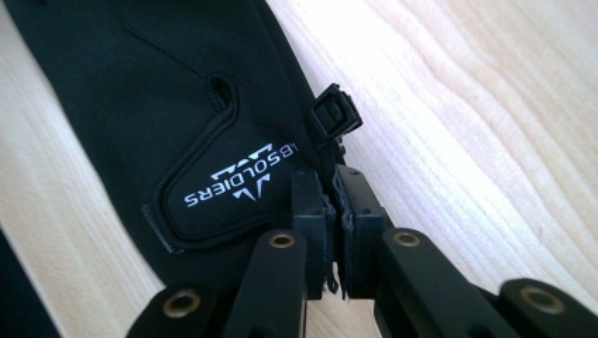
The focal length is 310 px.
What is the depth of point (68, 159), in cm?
15.3
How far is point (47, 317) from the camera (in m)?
0.144
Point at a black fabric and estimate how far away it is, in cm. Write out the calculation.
Pixel: (175, 75)
Opposite edges: (91, 159), (291, 52)
Span in pixels = √((291 − 91)² + (159 − 52)²) = 227 px
True span ≈ 10.7 cm
Depth = focal length × true span ÷ span in pixels = 310 × 10.7 ÷ 227 = 14.6 cm
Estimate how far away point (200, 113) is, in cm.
13.1
